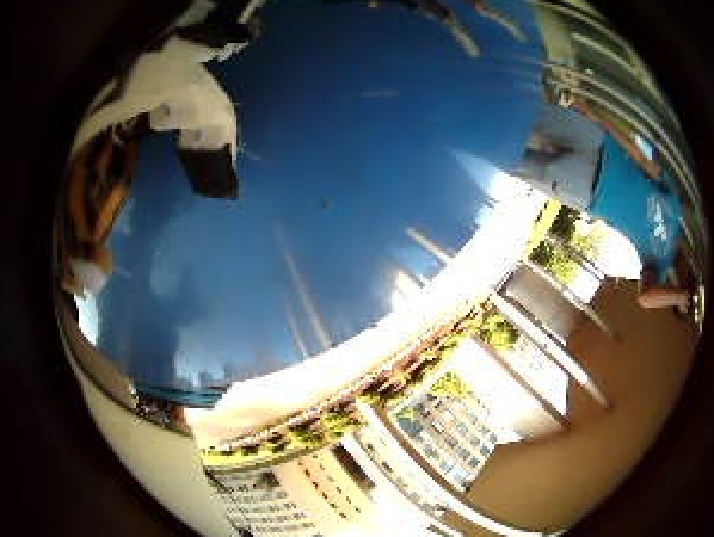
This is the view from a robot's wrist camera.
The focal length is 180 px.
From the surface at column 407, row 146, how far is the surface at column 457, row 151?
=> About 3.3 inches.
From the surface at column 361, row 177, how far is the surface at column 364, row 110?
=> About 2.1 inches.
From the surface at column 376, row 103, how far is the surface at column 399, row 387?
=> About 210.8 inches.
